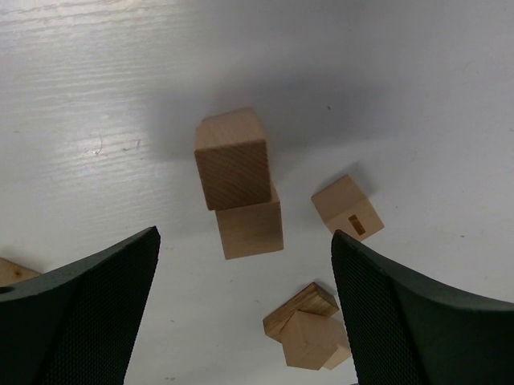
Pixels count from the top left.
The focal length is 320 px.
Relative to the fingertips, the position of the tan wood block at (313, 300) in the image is lower.
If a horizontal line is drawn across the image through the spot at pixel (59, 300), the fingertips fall above it.
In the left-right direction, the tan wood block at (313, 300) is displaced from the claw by 0.051 meters right.
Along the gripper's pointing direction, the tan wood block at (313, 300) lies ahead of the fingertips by 0.013 meters.
